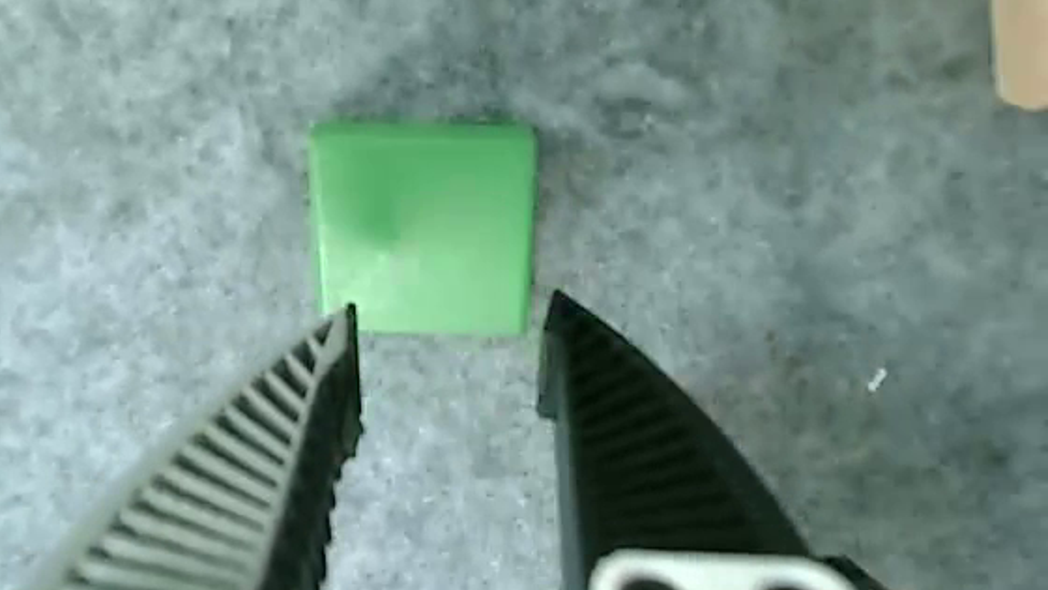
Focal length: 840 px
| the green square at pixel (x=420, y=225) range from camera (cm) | 13.7 |
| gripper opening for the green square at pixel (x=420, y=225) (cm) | 3.6 |
